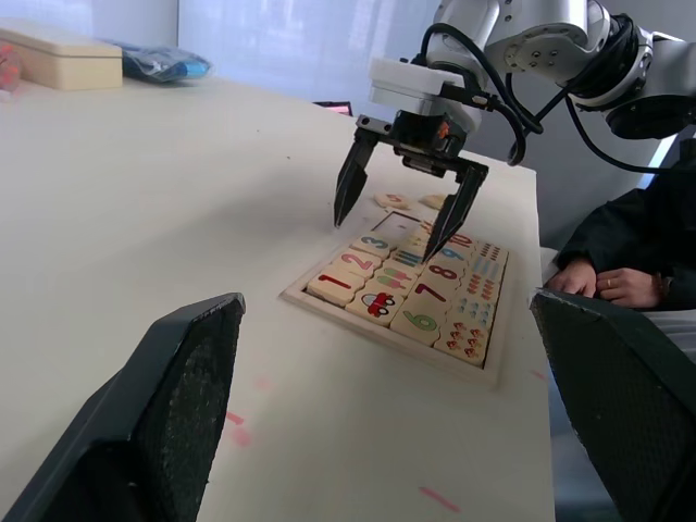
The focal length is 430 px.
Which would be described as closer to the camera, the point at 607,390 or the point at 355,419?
the point at 607,390

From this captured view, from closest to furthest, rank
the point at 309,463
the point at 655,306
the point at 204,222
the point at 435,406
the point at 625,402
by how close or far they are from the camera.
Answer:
the point at 625,402 → the point at 309,463 → the point at 435,406 → the point at 204,222 → the point at 655,306

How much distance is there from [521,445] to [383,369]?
7.3 cm

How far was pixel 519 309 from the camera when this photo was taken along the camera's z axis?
304mm

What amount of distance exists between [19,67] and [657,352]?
2.418 ft

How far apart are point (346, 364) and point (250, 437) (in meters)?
0.064

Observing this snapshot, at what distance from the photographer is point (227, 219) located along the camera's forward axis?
32.6 cm

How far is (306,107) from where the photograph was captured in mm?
811

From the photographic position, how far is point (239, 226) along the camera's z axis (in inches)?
12.59

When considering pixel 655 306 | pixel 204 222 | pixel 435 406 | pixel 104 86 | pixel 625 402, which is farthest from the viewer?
pixel 655 306

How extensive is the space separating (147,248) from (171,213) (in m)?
0.056

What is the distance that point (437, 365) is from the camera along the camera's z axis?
0.229 metres

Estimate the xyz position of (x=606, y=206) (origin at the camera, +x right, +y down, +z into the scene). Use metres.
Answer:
(0.634, -0.128, 1.043)

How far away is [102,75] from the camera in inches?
23.33

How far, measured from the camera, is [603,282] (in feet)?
2.998

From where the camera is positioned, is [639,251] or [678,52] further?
[639,251]

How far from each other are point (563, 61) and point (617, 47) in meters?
0.044

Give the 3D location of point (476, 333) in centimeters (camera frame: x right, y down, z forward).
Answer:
(7.8, 4.6, 26.0)

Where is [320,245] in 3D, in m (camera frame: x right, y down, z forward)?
(-0.022, -0.010, 0.323)

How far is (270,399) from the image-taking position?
184 mm

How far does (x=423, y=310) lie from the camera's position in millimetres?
268

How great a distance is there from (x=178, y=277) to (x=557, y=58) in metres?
0.317

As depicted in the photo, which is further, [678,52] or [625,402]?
[678,52]
